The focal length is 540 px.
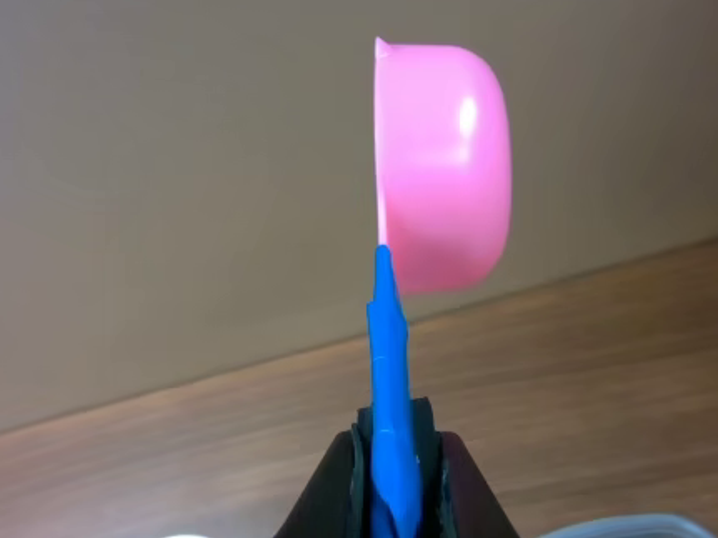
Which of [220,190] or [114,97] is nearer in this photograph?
[114,97]

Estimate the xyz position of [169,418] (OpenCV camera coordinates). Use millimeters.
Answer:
(-232, 185, 686)

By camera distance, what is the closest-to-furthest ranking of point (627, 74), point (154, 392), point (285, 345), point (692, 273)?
point (627, 74) < point (692, 273) < point (285, 345) < point (154, 392)

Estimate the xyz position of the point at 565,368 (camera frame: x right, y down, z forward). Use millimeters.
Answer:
(215, 104, 546)

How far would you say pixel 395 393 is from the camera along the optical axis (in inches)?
3.31

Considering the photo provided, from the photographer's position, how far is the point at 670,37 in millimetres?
430

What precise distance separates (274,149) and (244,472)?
347 mm

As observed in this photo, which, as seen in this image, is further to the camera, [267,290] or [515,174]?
[267,290]

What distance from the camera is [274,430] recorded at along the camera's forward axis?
2.032 feet

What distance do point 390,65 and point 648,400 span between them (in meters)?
0.480

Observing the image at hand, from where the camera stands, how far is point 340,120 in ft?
1.556

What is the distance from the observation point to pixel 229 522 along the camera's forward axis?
22.12 inches

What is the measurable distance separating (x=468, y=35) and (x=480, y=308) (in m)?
0.321

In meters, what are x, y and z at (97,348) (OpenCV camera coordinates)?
(-0.310, 0.095, 0.668)

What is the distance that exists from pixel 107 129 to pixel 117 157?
0.028 meters

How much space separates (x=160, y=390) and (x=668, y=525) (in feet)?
1.956

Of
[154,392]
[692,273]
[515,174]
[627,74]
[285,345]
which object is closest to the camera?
[627,74]

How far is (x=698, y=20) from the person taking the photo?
1.380 feet

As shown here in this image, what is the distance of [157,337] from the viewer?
0.659m

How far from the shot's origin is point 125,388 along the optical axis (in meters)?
0.723

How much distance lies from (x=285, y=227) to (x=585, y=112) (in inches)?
12.11

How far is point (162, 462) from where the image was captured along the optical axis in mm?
643

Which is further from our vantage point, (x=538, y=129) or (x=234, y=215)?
(x=234, y=215)
